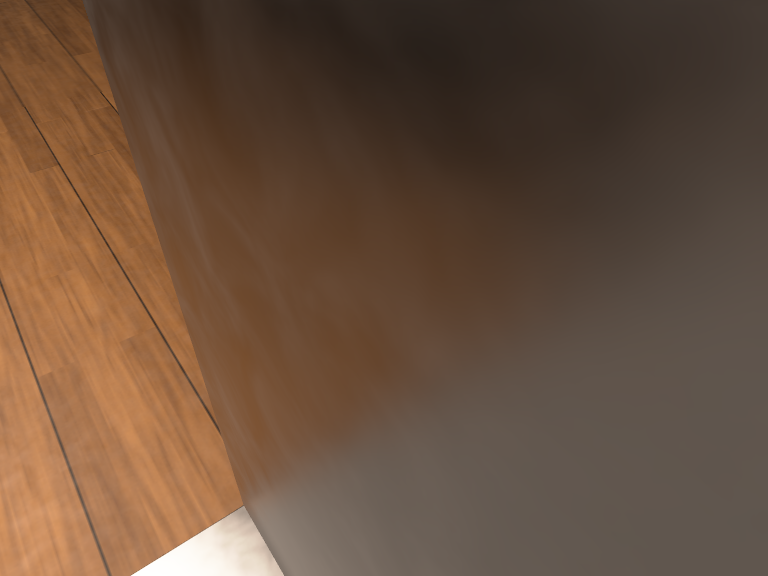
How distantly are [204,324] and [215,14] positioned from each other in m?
0.220

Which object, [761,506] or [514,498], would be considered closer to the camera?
[761,506]

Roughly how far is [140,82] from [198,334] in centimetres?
18.0

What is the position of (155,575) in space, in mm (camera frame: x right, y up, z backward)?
(-216, -271, -533)

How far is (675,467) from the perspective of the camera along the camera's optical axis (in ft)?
0.237

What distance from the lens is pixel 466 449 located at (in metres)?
0.118

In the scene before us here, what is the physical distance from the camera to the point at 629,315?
0.224 feet

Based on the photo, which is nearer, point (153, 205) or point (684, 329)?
point (684, 329)

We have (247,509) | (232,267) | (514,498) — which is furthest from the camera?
(247,509)

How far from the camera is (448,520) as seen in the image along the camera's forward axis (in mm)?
142

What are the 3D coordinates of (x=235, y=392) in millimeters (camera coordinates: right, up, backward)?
(-88, -62, -333)

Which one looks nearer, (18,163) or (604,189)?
(604,189)

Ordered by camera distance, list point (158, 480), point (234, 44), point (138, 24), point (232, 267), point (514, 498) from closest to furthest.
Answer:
point (514, 498) < point (234, 44) < point (138, 24) < point (232, 267) < point (158, 480)

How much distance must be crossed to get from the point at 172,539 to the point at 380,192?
159.8 cm

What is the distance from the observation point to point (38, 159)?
8.862 feet

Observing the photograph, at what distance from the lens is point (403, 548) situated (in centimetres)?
18.4

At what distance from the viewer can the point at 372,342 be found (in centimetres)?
13.6

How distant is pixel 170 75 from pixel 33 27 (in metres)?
4.691

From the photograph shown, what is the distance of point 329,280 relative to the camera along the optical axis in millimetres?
142

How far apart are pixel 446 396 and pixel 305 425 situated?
122 mm

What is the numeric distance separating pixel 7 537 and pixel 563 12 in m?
1.824

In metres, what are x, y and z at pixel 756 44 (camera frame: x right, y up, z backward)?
(0.030, 0.020, -0.046)

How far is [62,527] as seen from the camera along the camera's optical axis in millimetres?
1466
